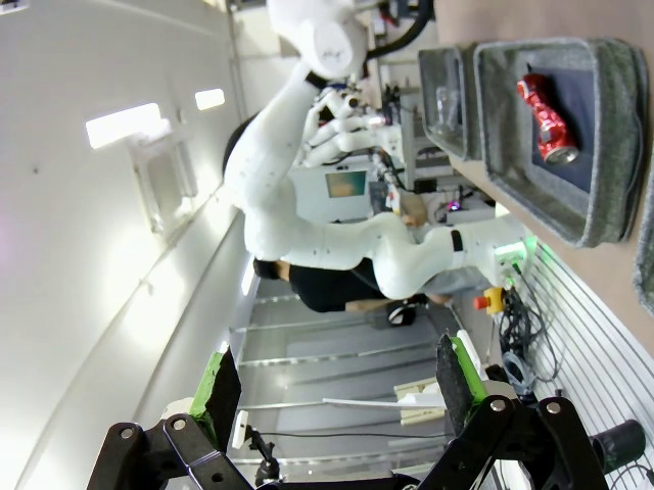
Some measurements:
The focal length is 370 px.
### Depth of the point at <550, 66> from the viewer in m? A rough figure will do.
0.4

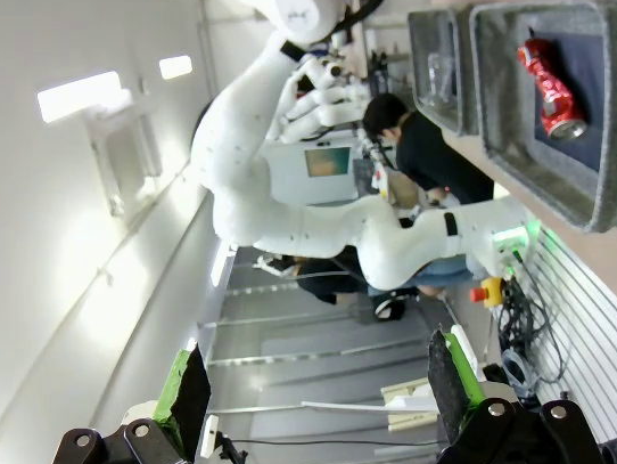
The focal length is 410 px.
### Depth of the point at <246, 301> from the viewer in m? A rough figure will do.
4.6

